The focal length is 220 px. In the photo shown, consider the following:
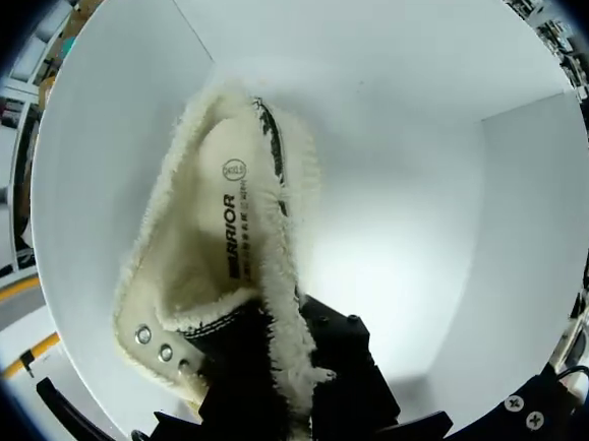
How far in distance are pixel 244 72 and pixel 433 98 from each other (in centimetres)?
18.3

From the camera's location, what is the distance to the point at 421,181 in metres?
0.16

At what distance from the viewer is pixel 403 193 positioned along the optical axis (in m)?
0.17

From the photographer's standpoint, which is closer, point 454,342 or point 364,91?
point 364,91

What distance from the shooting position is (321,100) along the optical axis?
0.518 feet

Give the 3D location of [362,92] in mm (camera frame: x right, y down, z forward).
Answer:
(59, -111, 156)

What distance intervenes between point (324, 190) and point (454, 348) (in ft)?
0.88

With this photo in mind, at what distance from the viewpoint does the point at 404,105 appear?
6.17 inches

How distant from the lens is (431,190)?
0.541 feet

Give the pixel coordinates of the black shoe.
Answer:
(220,246)

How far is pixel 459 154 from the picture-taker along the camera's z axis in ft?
0.53

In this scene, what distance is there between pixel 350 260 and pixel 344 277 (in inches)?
0.63

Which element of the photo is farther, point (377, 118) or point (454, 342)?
point (454, 342)

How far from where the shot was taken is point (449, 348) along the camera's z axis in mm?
185

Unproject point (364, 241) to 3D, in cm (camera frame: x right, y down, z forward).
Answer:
(5.8, 1.7, 17.1)

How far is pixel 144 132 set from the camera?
0.527 feet

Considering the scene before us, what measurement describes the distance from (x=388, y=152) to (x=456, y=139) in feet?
0.28

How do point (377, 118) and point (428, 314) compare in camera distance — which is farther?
point (428, 314)
